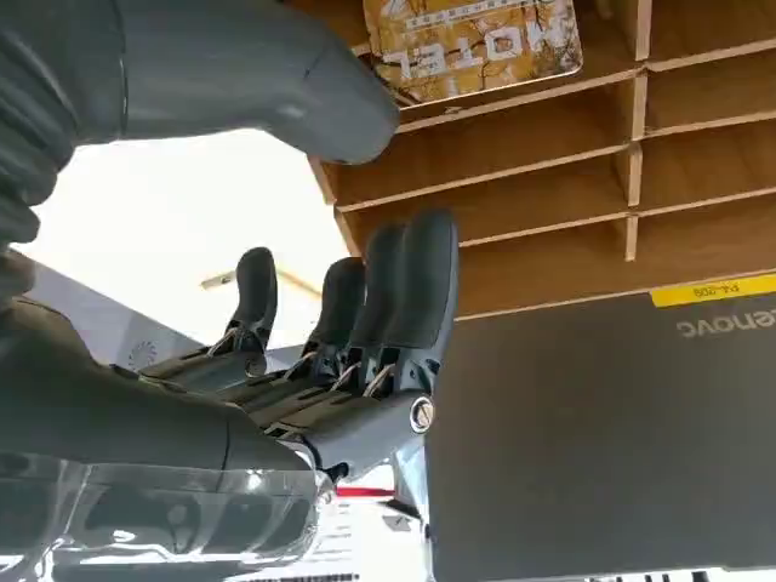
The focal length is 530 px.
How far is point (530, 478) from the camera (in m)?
0.266
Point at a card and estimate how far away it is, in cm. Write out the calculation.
Pixel: (473, 41)
Endpoints: (371, 51), (581, 51)
Apparent size = 581 - 371 = 210 px
Actual size ≈ 5.6 cm
Depth = focal length * actual size / apparent size = 530 * 5.6 / 210 = 14.1 cm
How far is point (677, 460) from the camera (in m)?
0.258
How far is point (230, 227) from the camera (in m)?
0.404
